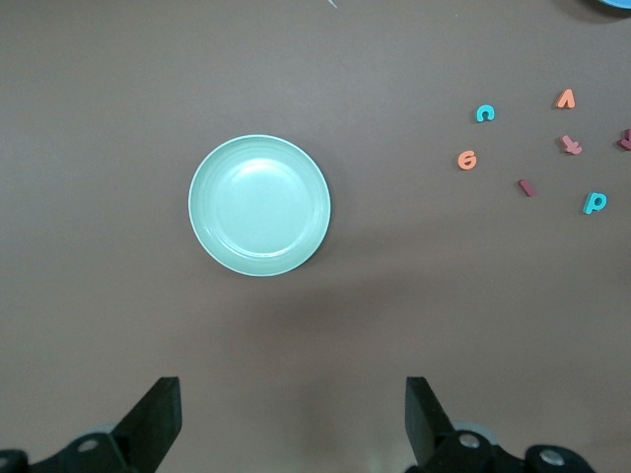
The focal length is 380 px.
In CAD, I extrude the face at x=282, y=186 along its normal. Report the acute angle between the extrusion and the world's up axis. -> 1 deg.
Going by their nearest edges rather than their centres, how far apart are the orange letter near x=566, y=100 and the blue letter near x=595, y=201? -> 12.5 cm.
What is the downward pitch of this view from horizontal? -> 79 deg.
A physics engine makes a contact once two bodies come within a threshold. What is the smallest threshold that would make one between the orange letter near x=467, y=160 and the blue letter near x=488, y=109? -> 4.0 cm.
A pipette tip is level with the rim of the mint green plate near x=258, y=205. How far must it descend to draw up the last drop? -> 1.7 cm.
